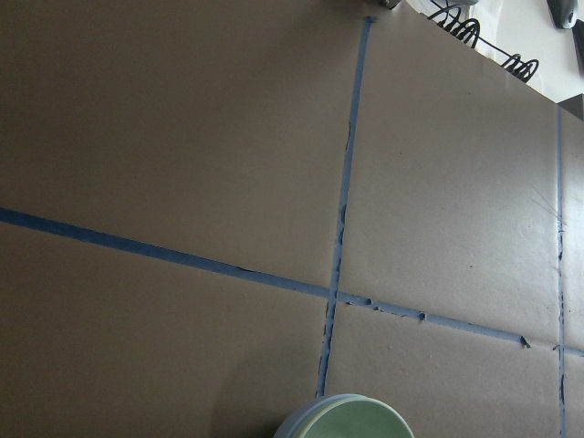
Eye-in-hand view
- more distant: the surface at [325, 240] or the surface at [11, 116]: the surface at [325, 240]
- the surface at [416, 105] depth: 53.5 cm
- distant one of the surface at [135, 211], the surface at [476, 388]: the surface at [476, 388]
- foreground pick, the surface at [538, 220] vs the surface at [113, 381]: the surface at [113, 381]
- Euclidean the surface at [538, 220]–the surface at [416, 105]: 26.5 cm
- true distance the surface at [325, 240] to the surface at [113, 381]: 22.8 cm
